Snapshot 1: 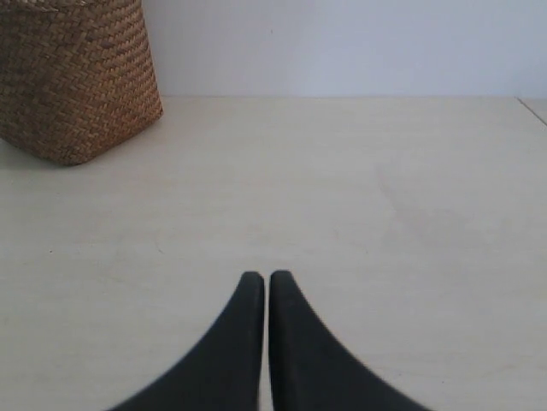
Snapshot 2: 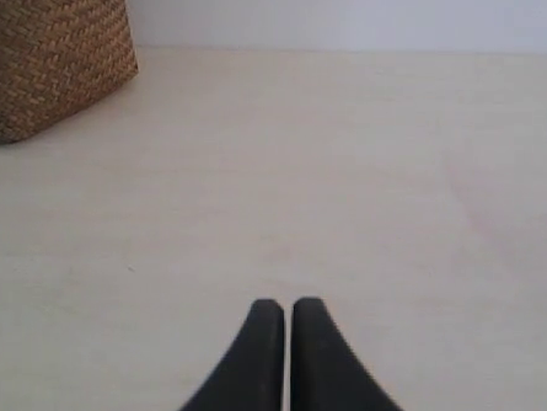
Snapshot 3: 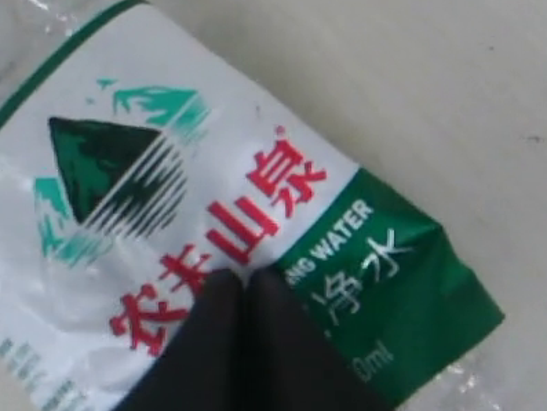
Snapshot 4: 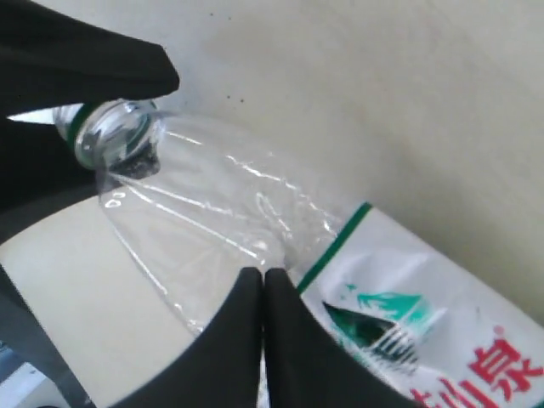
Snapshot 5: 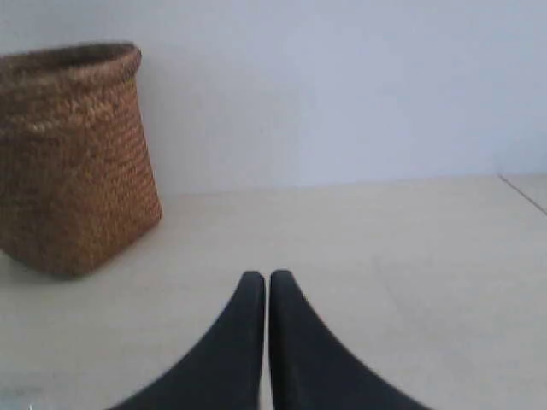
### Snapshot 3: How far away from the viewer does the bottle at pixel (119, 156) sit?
0.118 m.

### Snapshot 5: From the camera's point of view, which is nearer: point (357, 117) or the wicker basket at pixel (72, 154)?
The wicker basket at pixel (72, 154).

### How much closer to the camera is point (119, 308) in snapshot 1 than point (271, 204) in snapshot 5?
0.351 m.

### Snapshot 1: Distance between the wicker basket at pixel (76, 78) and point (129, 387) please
0.316 m.

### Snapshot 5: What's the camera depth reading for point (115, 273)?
0.539 m.

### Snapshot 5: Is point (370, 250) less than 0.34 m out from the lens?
No.

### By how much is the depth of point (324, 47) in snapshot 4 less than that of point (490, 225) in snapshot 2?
0.301 m.

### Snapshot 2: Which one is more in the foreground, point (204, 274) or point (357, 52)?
Point (204, 274).

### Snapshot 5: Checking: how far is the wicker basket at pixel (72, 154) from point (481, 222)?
0.516 m.

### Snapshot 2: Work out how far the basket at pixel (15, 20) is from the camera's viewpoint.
0.446 m.

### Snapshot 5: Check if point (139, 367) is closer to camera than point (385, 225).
Yes.

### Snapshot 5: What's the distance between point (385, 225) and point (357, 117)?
0.161 m.

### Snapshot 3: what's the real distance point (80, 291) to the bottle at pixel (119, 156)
0.024 m.

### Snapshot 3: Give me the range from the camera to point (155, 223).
0.117 m.

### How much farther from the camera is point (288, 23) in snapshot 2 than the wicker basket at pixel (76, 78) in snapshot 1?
0.189 m.

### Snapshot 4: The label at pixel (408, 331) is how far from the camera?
0.100 m.

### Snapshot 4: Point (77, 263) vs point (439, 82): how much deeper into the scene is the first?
0.152 m.

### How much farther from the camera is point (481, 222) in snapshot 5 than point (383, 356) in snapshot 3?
0.466 m.

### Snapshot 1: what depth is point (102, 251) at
0.386 m.

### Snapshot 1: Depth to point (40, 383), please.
0.283 m.

